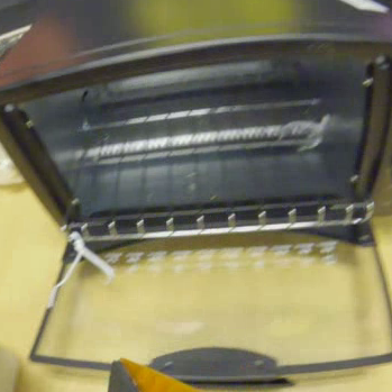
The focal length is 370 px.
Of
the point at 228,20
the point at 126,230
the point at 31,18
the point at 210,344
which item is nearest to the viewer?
the point at 228,20

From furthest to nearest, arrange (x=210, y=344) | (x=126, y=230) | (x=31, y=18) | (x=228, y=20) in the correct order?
(x=31, y=18) > (x=126, y=230) > (x=210, y=344) > (x=228, y=20)

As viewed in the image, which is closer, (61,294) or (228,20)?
(228,20)

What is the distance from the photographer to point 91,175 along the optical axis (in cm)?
32.1

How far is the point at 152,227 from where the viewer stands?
30.9cm

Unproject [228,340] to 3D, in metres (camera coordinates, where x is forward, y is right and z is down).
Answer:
(0.259, 0.033, 0.119)

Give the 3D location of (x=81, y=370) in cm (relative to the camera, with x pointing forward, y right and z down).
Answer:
(24.5, -7.8, 15.4)

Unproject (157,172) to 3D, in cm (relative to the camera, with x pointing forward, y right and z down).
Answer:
(32.6, -3.3, -2.3)

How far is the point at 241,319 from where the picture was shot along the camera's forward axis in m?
0.272

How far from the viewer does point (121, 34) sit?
0.229 metres

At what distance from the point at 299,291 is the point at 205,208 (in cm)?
11.1

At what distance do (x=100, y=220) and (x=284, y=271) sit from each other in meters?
0.164

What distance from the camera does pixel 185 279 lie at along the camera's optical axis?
0.992ft

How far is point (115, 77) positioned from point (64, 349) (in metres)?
0.233

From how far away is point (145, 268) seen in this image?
1.028 ft

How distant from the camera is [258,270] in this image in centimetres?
30.0

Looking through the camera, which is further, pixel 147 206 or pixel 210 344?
pixel 147 206

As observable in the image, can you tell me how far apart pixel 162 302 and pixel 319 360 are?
14.2cm

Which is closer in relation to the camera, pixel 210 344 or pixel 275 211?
pixel 210 344

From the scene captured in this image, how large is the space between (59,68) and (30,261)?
22.8 centimetres

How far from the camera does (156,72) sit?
20.1 centimetres

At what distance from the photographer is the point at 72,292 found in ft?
0.982

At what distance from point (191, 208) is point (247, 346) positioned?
13.5 cm
